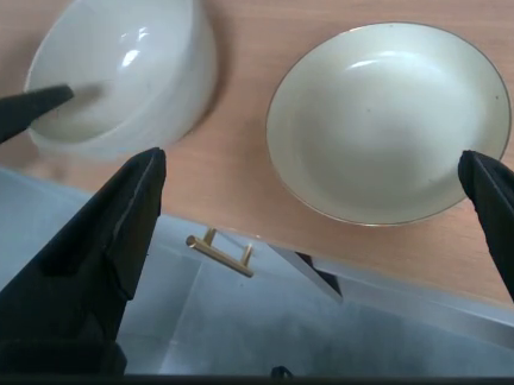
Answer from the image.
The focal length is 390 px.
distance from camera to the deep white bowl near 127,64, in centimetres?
40 centimetres.
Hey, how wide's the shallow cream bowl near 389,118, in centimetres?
17 centimetres.
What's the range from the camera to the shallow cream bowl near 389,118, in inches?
11 inches.
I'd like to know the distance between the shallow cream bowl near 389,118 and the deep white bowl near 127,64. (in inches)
11 inches.
